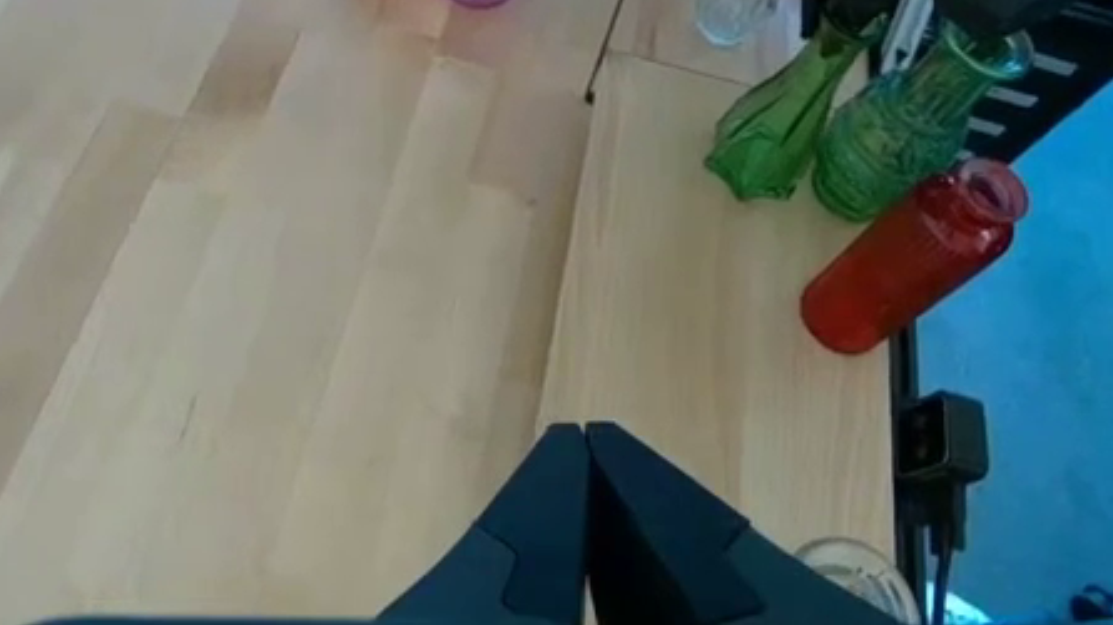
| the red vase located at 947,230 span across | 0.05 meters |
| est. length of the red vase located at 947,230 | 0.13 meters |
